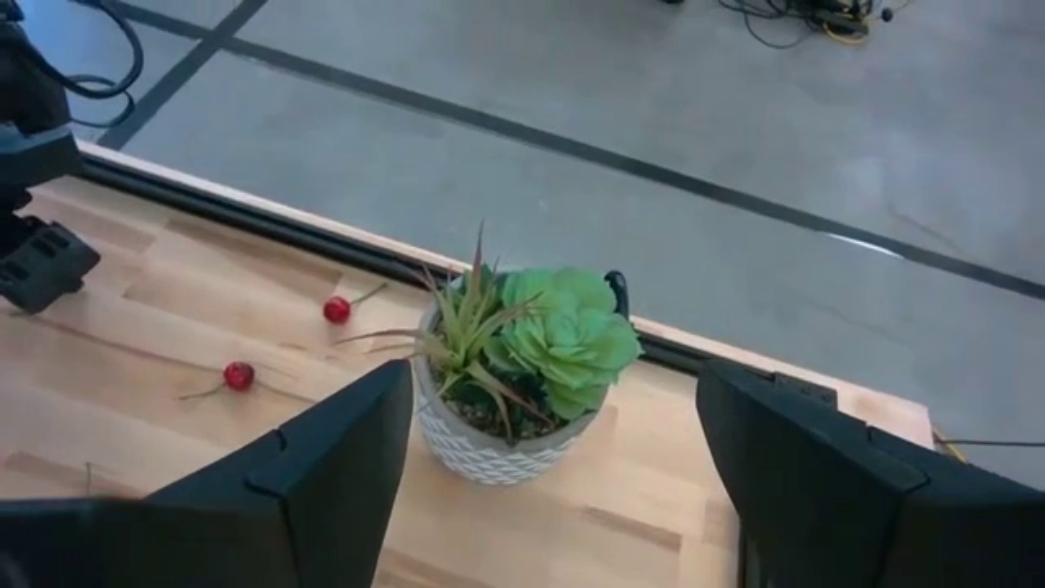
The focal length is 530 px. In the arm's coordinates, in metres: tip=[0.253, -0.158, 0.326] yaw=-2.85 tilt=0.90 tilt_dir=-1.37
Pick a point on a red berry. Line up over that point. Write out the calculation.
Red berry: pixel (338, 307)
Where the gripper would land: (482, 543)
Offset right in the picture ≈ -0.134 m
Offset up in the picture ≈ 0.181 m
Picture right, in the arm's axes = (cos(yaw), sin(yaw)) = (cos(-2.85), sin(-2.85)) = (-0.958, -0.287)
Picture up, in the arm's axes = (-sin(yaw), cos(yaw)) = (0.287, -0.958)
Move = offset right × picture right + offset up × picture up = -0.134 × (-0.958, -0.287) + 0.181 × (0.287, -0.958) = (0.180, -0.135) m
Goal = tip + move = (0.253, -0.158) + (0.180, -0.135) = (0.433, -0.293) m
Distance to move = √(0.180² + (-0.135)²) = 0.225 m
Lined up already (within 0.02 m)? 0.225 ≥ 0.02, so no
